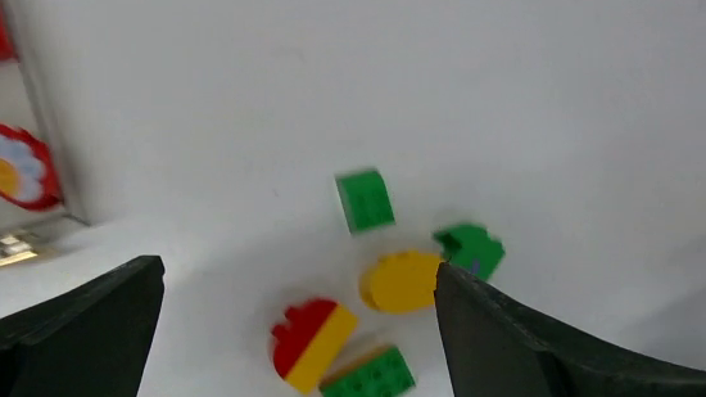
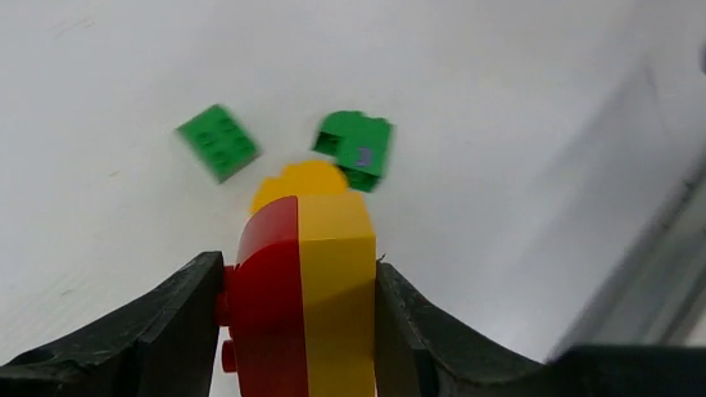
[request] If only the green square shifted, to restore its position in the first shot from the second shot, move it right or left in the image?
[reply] right
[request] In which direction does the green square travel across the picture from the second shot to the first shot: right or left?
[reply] right
